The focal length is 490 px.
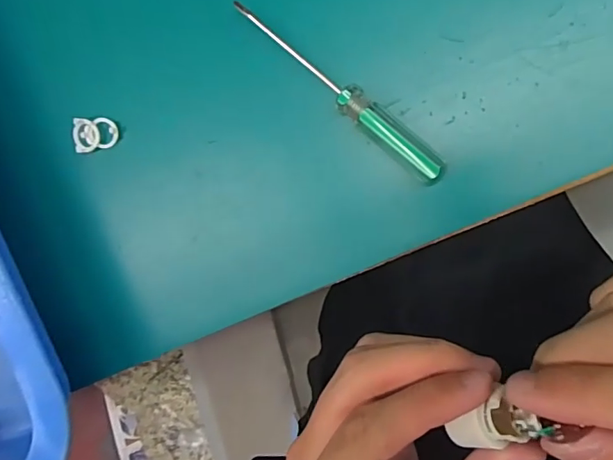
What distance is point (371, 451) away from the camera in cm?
15.4

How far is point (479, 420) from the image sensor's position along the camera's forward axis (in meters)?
0.154

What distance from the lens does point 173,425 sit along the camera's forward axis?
3.268 feet

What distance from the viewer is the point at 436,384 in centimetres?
15.3

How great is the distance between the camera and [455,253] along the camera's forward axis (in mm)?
304

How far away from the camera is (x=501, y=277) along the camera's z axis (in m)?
0.301

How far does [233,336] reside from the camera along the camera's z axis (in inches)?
25.70

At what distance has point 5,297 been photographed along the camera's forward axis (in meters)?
0.243

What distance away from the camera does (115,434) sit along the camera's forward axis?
1127 millimetres
